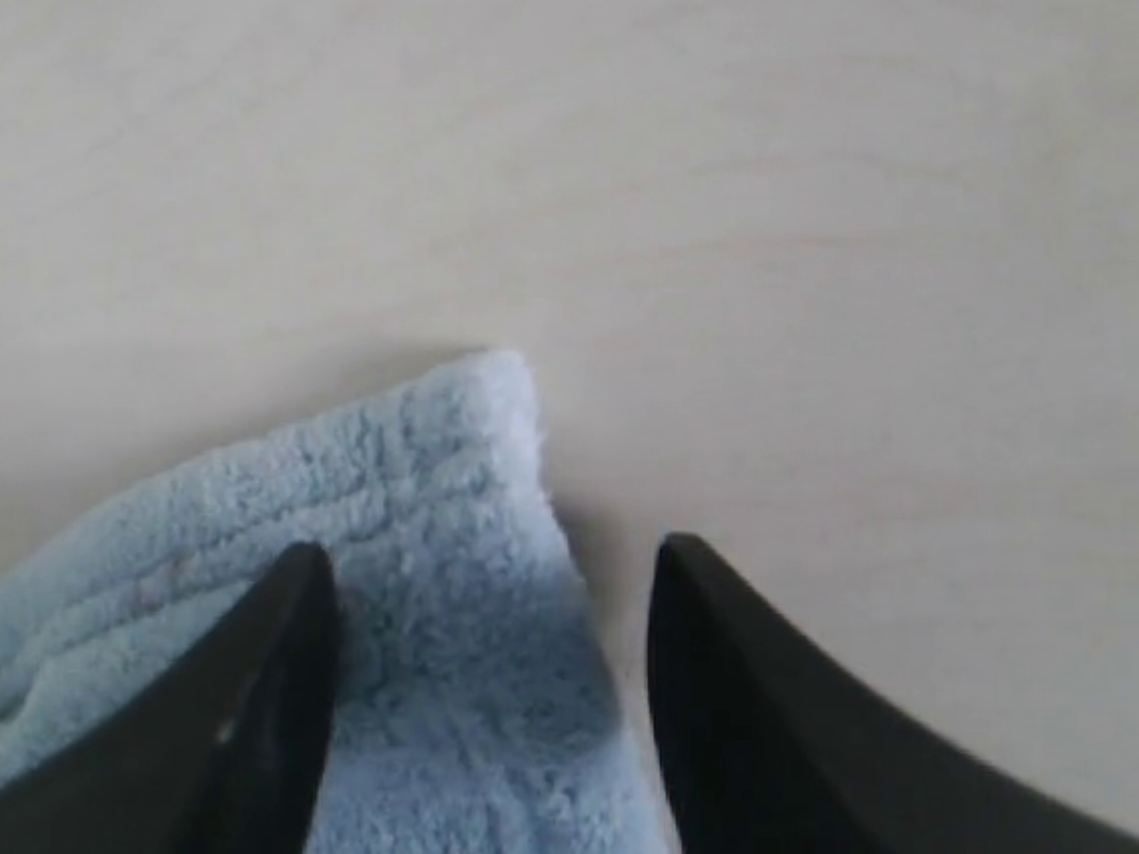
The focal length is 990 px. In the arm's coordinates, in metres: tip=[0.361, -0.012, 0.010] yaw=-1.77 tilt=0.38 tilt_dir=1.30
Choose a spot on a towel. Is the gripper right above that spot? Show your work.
Towel: at (440, 512)
Spot straight below the gripper: (496, 604)
Gap right in the image ~ -0.009 m
Gap up in the image ~ 0.010 m
Image right, in the arm's axes = (cos(yaw), sin(yaw)) = (cos(-1.77), sin(-1.77)) = (-0.198, -0.980)
Image up, in the arm's axes = (-sin(yaw), cos(yaw)) = (0.980, -0.198)
Move = gap right * image right + gap up * image up = -0.009 * (-0.198, -0.980) + 0.010 * (0.980, -0.198) = (0.012, 0.007) m
New position = tip + move = (0.361, -0.012) + (0.012, 0.007) = (0.373, -0.005) m
Distance to move = sqrt(0.012**2 + 0.007**2) = 0.014 m
Lined up (within 0.02 m)? 0.014 < 0.02, so yes
